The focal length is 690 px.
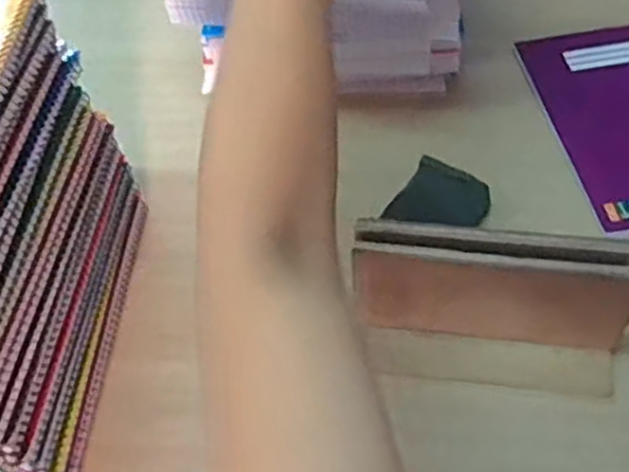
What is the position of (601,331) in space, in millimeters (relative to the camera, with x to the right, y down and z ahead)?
(216, 72, 513)

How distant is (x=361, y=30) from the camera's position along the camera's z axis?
0.67 metres

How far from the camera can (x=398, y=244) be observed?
48.9 centimetres

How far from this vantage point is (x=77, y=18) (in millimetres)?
856

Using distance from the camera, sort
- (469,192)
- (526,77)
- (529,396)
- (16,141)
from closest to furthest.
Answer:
(16,141) → (529,396) → (469,192) → (526,77)

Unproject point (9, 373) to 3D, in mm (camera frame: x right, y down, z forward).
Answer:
(-186, 84, 435)

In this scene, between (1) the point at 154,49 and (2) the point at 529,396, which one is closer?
(2) the point at 529,396

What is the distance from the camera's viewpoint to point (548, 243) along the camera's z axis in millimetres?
477

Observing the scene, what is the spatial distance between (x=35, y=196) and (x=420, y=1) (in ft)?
1.04

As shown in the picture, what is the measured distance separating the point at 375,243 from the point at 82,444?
27.1 cm

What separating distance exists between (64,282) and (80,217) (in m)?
0.05

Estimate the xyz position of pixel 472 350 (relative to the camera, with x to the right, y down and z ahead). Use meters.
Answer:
(0.127, 0.092, 0.553)

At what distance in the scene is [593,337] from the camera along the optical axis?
0.52 metres

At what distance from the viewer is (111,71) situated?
0.80 meters

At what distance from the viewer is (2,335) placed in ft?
1.39

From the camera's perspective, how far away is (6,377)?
1.416 feet

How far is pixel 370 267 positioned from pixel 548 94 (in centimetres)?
35.1

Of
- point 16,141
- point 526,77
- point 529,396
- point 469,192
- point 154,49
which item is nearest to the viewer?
point 16,141

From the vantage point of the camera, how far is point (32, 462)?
1.529 feet

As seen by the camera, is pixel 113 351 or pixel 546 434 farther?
pixel 113 351

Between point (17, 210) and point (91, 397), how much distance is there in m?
0.18

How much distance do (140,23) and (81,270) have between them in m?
0.42

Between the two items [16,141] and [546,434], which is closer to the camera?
[16,141]
